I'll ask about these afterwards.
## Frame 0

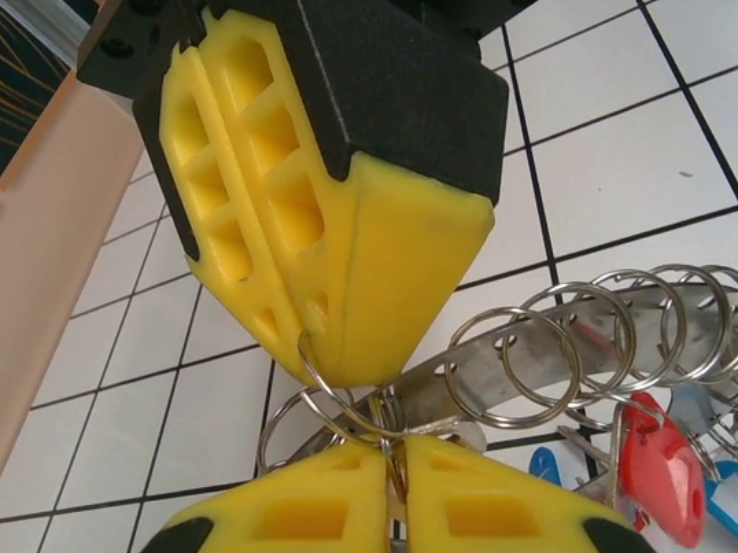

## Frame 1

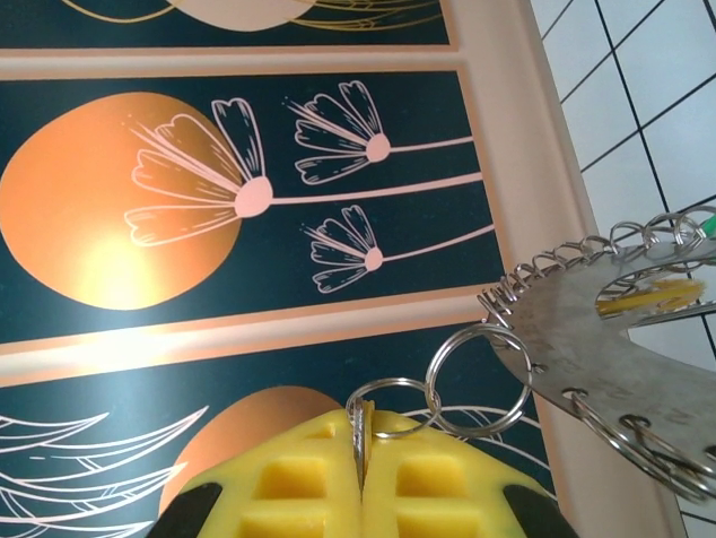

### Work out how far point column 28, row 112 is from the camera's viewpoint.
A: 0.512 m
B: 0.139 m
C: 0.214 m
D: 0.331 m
A

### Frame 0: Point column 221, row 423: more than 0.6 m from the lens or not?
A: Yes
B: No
B

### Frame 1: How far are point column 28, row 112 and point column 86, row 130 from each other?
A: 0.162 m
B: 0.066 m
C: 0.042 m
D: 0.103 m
B

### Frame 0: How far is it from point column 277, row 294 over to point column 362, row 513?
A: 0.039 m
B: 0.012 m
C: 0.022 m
A

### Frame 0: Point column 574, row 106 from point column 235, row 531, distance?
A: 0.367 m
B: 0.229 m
A

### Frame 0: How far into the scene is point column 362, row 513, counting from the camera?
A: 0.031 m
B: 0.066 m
B

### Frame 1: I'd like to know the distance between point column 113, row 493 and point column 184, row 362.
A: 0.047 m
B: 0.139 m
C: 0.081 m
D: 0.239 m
B

